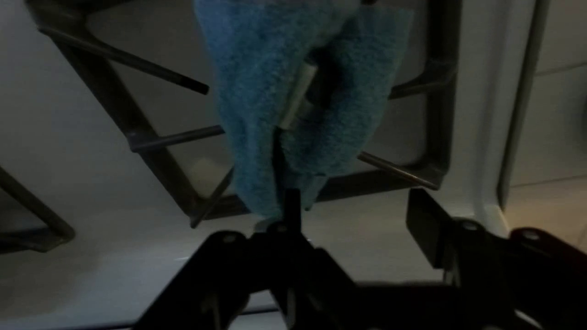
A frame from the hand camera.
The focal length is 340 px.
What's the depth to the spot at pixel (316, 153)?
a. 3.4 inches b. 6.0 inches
b.

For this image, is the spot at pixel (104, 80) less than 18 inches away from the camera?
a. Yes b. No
a.

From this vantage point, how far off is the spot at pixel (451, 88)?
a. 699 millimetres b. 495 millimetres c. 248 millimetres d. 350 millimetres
c.

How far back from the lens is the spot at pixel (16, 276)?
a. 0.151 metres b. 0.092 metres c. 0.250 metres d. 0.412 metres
d.

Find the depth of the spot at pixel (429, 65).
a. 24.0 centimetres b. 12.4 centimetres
a.

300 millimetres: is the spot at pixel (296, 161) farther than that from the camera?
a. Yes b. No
b.

